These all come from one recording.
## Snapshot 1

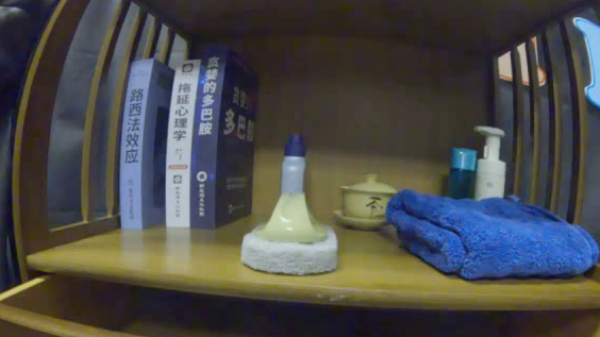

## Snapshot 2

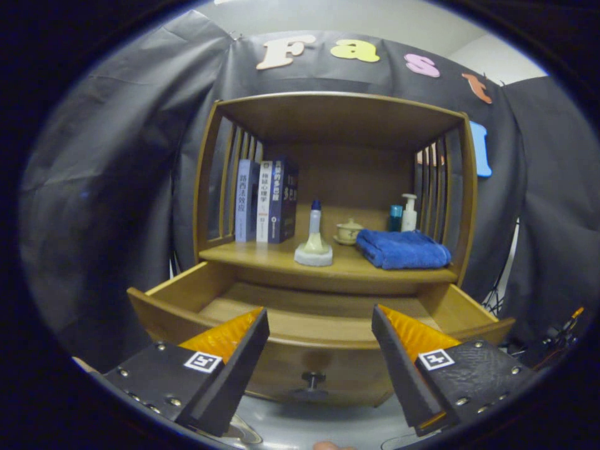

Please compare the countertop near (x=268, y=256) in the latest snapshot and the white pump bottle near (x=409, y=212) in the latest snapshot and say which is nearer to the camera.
countertop
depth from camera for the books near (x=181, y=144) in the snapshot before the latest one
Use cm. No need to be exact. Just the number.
42
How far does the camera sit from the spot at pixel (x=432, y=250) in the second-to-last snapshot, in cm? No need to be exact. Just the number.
27
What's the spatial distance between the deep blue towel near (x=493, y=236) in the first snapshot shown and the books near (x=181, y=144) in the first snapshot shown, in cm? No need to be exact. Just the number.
36
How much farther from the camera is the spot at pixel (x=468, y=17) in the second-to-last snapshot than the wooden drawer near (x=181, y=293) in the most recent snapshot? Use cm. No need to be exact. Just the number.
13
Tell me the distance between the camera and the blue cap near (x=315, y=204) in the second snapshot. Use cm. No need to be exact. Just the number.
59
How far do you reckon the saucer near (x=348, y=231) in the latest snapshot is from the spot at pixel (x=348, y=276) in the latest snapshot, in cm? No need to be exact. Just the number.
24
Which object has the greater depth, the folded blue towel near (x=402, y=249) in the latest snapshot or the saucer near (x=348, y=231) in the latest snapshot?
saucer
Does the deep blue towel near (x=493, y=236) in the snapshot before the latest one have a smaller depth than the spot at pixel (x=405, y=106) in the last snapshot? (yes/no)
Yes
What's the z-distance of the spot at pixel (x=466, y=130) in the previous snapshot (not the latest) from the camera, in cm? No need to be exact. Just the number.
55
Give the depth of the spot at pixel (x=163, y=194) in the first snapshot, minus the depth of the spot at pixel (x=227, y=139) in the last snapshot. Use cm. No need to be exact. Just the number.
-24
